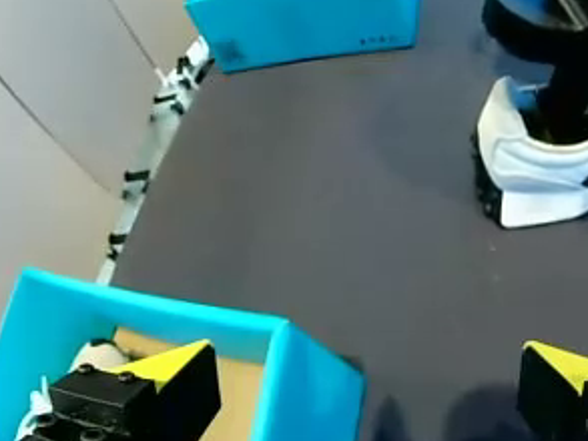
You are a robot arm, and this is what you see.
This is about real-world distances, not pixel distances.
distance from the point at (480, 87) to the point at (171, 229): 39.7 cm
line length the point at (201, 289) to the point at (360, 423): 21.3 cm
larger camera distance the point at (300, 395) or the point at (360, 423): The point at (360, 423)
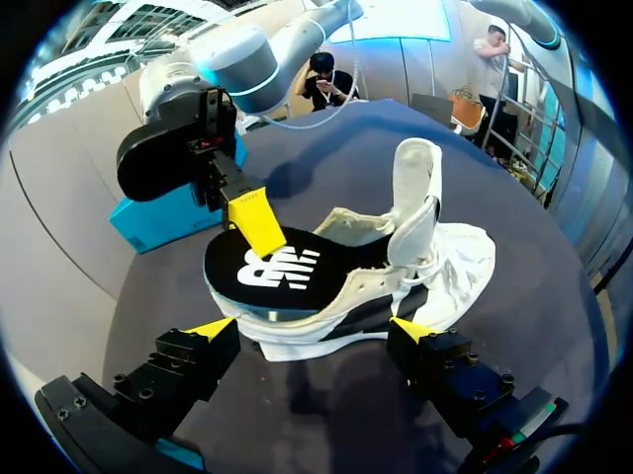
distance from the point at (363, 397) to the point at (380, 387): 1.9 cm
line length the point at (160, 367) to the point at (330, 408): 17.5 cm
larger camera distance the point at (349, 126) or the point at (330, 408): The point at (349, 126)
